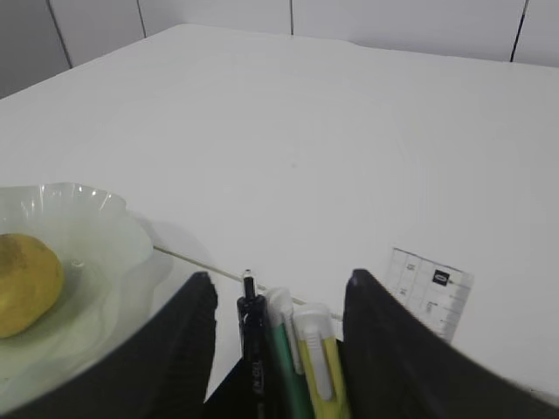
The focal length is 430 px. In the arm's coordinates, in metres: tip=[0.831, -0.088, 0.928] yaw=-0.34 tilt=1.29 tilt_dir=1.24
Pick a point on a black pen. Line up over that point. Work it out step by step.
Black pen: at (253, 331)
Spot straight below the gripper: (281, 404)
Offset right in the picture ≈ -0.010 m
Offset up in the picture ≈ 0.017 m
Picture right, in the arm's axes = (cos(yaw), sin(yaw)) = (cos(-0.34), sin(-0.34)) = (0.943, -0.333)
Picture up, in the arm's axes = (-sin(yaw), cos(yaw)) = (0.333, 0.943)
Move = offset right × picture right + offset up × picture up = -0.010 × (0.943, -0.333) + 0.017 × (0.333, 0.943) = (-0.004, 0.019) m
New position = tip + move = (0.831, -0.088) + (-0.004, 0.019) = (0.827, -0.069) m
Distance to move = √((-0.004)² + 0.019²) = 0.019 m
Lined up to begin with (within 0.02 m)? 0.019 < 0.02, so yes
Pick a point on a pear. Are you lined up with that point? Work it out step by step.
Pear: at (27, 283)
Spot straight below the gripper: (281, 404)
Offset right in the picture ≈ -0.173 m
Offset up in the picture ≈ 0.114 m
Picture right, in the arm's axes = (cos(yaw), sin(yaw)) = (cos(-0.34), sin(-0.34)) = (0.943, -0.333)
Picture up, in the arm's axes = (-sin(yaw), cos(yaw)) = (0.333, 0.943)
Move = offset right × picture right + offset up × picture up = -0.173 × (0.943, -0.333) + 0.114 × (0.333, 0.943) = (-0.125, 0.165) m
New position = tip + move = (0.831, -0.088) + (-0.125, 0.165) = (0.706, 0.077) m
Distance to move = √((-0.125)² + 0.165²) = 0.207 m
Lined up (within 0.02 m)? 0.207 ≥ 0.02, so no
